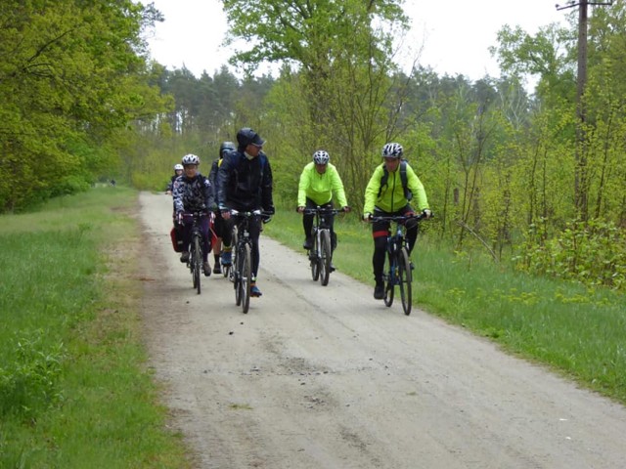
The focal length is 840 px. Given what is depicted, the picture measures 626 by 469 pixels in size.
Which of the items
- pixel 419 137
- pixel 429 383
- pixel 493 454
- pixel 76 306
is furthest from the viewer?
pixel 419 137

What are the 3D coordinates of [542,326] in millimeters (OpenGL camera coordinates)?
(2463, -993, -9062)

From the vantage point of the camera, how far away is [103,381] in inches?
259

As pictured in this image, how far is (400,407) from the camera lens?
6148 millimetres

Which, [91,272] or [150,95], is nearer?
[91,272]

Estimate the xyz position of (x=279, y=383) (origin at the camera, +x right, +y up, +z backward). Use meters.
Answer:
(-0.27, -1.20, -6.82)

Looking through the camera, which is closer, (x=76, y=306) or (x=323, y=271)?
(x=76, y=306)

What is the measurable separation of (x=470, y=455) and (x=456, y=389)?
63.0 inches

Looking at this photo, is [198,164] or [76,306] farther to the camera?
[198,164]

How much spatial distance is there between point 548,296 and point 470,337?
300cm

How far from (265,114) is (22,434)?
34501mm

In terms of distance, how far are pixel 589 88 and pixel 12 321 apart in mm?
12645

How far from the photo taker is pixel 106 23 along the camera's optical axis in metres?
20.6

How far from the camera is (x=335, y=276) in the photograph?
555 inches

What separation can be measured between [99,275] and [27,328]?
5622 mm

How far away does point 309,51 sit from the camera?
2614 cm

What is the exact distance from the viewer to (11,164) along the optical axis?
21.7 metres

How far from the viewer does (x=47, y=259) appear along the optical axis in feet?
48.7

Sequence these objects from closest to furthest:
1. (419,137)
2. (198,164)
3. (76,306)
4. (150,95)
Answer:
(76,306)
(198,164)
(419,137)
(150,95)

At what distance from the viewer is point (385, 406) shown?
6.16 meters

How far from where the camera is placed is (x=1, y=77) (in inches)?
677

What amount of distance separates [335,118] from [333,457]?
820 inches

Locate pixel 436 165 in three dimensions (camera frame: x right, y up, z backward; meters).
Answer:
(3.37, 1.88, -23.02)
